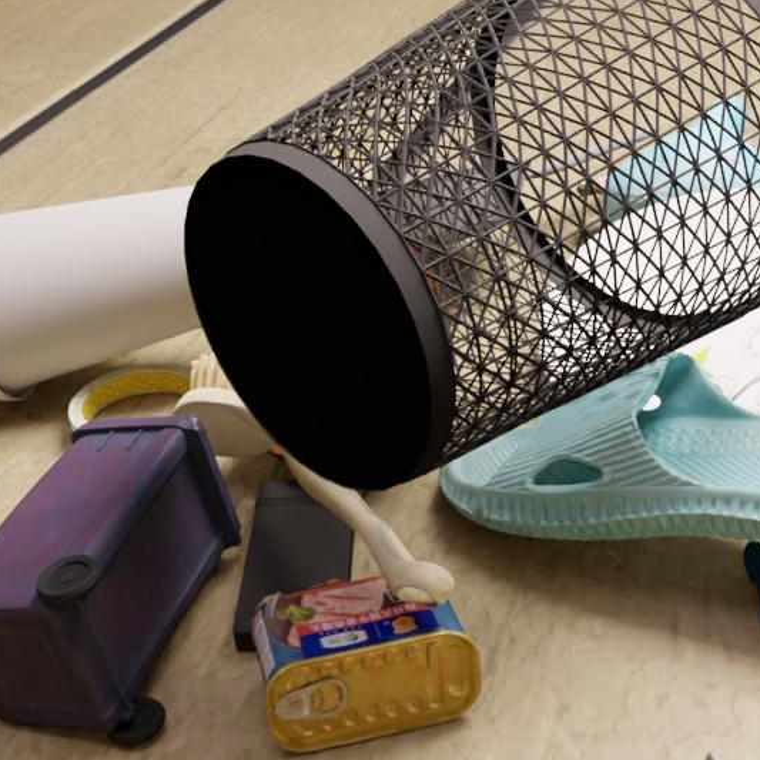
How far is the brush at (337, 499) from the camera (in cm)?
67.6
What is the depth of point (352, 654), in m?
0.583
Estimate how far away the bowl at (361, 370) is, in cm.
79.4
